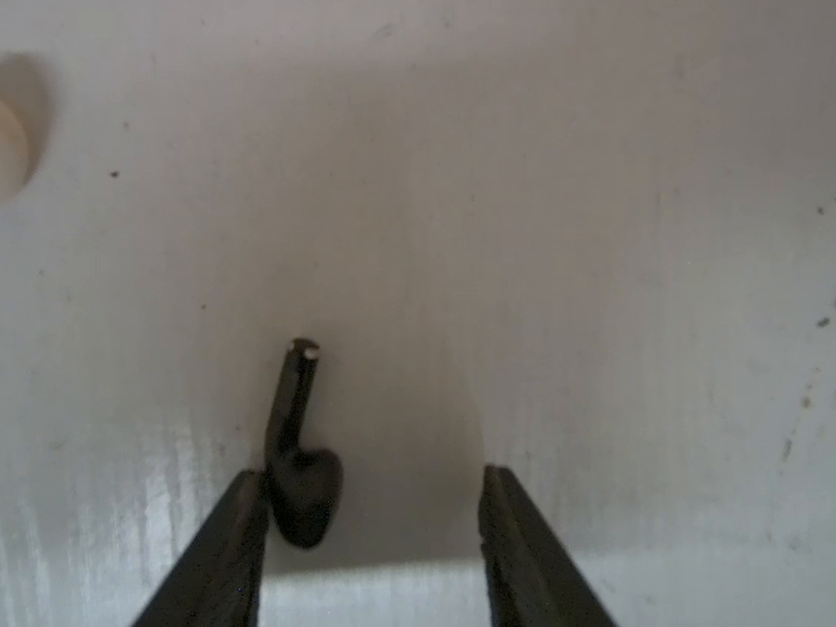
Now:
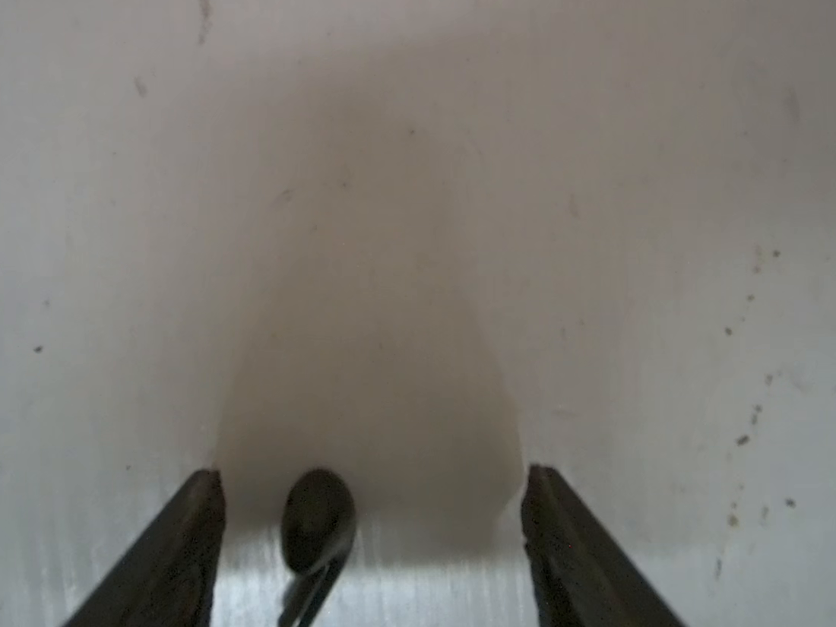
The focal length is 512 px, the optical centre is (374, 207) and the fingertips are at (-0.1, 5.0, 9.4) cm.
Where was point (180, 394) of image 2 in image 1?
[260, 236]
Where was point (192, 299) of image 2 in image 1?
[279, 135]
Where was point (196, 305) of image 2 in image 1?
[283, 142]
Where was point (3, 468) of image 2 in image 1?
[72, 298]
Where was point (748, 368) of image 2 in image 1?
[833, 252]
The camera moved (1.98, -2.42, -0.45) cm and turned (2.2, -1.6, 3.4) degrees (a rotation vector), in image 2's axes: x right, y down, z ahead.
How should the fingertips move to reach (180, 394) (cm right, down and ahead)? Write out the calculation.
In image 1: (260, 236)
Lens distortion: small
With the camera's turn undone = (260, 236) rotated by (-2.2, 1.6, -3.4) degrees = (277, 262)
Disparity in y = 262 - 394 = -132 px
Pixels from centre = 262 - 207 = 55 px
Depth = (focal length × move down - pixels from centre × move ahead) / disparity = (512 × (-2.42) - 55 × (-0.45)) / (-132) = (-1239.04 - (-24.75)) / (-132) = -1214.29 / (-132) = 9.2 cm
Right of the camera ≈ -3.5 cm
Down from the camera ≈ 3.2 cm
Offset = (right, down, depth) - fingertips = (-3.5, 3.2, 9.2) - (-0.1, 5.0, 9.4) = (-3.4, -1.8, -0.2) cm
If I closed now, would that point be between the fingertips? maybe
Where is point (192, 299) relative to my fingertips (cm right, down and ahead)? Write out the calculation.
In image 1: (279, 135)
Lens distortion: small
With the camera's turn undone = (279, 135) rotated by (-2.2, 1.6, -3.4) degrees = (291, 161)
Disparity in y = 161 - 299 = -138 px
Pixels from centre = 161 - 207 = -46 px
Depth = (focal length × move down - pixels from centre × move ahead) / disparity = (512 × (-2.42) - (-46) × (-0.45)) / (-138) = (-1239.04 - 20.7) / (-138) = -1259.74 / (-138) = 9.1 cm
Right of the camera ≈ -3.3 cm
Down from the camera ≈ 1.5 cm
Offset = (right, down, depth) - fingertips = (-3.3, 1.5, 9.1) - (-0.1, 5.0, 9.4) = (-3.2, -3.5, -0.3) cm
If I closed now, would that point be between the fingertips? no
